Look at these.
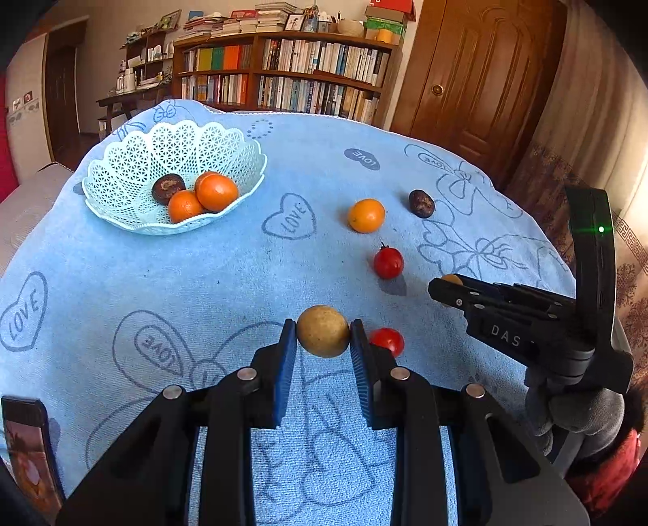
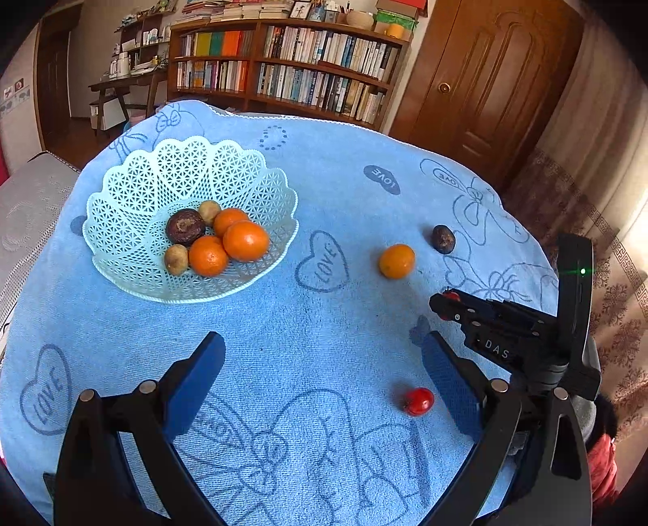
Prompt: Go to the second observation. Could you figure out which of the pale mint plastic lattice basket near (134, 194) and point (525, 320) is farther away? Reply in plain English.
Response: It would be the pale mint plastic lattice basket near (134, 194).

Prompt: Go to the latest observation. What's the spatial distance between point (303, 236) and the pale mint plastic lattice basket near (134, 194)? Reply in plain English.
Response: About 8.1 inches, straight-line.

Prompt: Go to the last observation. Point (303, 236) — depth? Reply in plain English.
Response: Depth: 11.0 inches.

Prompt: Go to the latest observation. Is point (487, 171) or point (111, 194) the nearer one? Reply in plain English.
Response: Point (111, 194).

